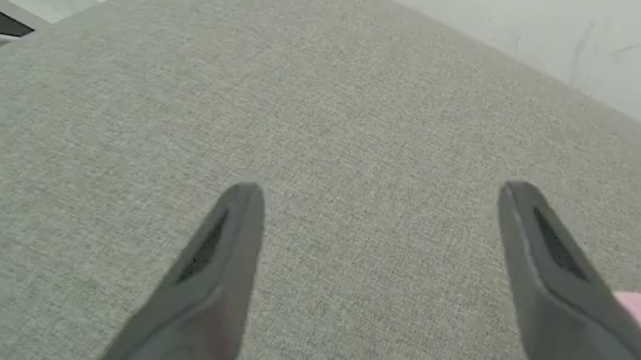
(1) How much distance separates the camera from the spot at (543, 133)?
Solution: Approximately 33.3cm
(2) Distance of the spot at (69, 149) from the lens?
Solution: Approximately 25.5cm
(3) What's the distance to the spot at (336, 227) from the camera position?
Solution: Approximately 24.3cm
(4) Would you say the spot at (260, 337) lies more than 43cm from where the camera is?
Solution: No
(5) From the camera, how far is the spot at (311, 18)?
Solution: Approximately 38.2cm
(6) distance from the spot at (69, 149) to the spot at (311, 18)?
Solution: Approximately 18.2cm
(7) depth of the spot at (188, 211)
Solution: Approximately 23.8cm
